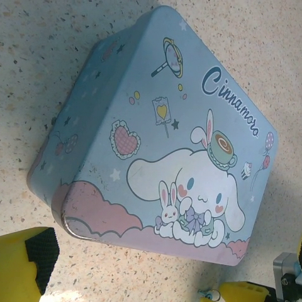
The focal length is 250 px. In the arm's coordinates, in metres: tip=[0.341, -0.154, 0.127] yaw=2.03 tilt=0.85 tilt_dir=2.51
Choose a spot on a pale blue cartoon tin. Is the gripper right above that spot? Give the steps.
Pale blue cartoon tin: pixel (159, 131)
Going straight down, the gripper lands at: (117, 212)
Error right in the picture ≈ 0.027 m
Error up in the picture ≈ 0.039 m
Picture right, in the arm's axes = (cos(yaw), sin(yaw)) = (cos(2.03), sin(2.03)) = (-0.443, 0.896)
Picture up, in the arm's axes = (-sin(yaw), cos(yaw)) = (-0.896, -0.443)
Move = error right * picture right + error up * picture up = 0.027 * (-0.443, 0.896) + 0.039 * (-0.896, -0.443) = (-0.047, 0.007) m
Goal = tip + move = (0.341, -0.154) + (-0.047, 0.007) = (0.294, -0.147) m
Length of the move = sqrt((-0.047)^2 + 0.007^2) = 0.048 m
Lined up (within 0.02 m)? 0.048 >= 0.02, so no
